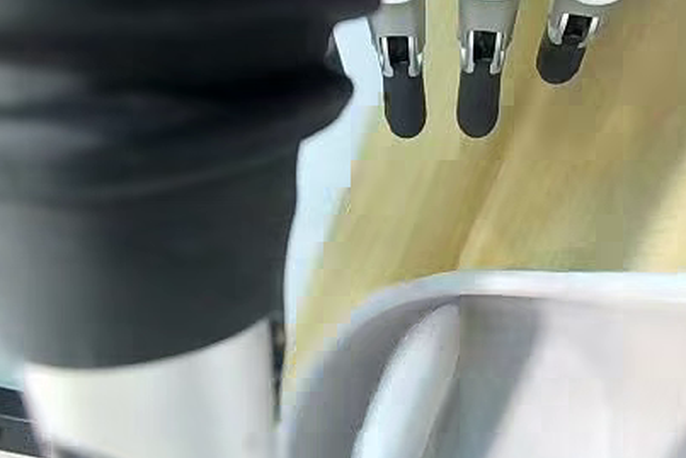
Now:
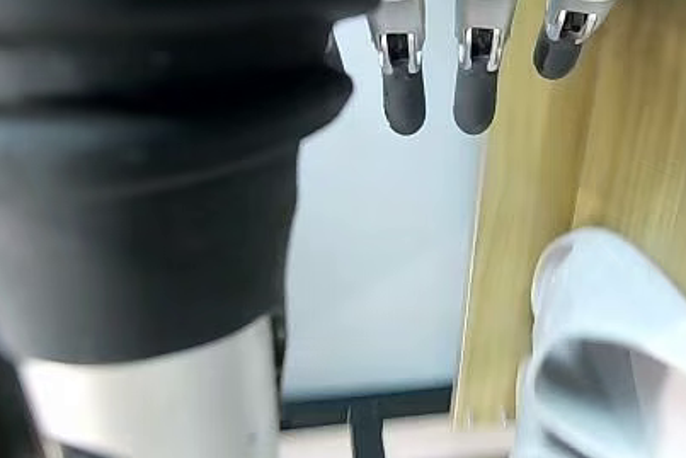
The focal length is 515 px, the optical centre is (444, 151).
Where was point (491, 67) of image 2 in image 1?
on the gripper
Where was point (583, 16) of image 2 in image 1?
on the gripper
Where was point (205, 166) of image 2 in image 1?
on the gripper
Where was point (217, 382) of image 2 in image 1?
on the gripper
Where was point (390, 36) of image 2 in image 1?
on the gripper
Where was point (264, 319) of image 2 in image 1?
on the gripper
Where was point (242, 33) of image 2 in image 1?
on the gripper
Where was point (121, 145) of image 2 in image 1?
on the gripper
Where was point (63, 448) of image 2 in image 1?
on the gripper
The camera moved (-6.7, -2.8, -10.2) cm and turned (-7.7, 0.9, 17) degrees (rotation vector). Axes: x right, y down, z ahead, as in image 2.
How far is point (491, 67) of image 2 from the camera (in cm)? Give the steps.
Match in image 1: it moves with the camera, so can't triangulate
Estimated depth ≈ 15.0 cm
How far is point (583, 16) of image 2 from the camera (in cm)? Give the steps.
Match in image 1: it moves with the camera, so can't triangulate
Estimated depth ≈ 12.7 cm
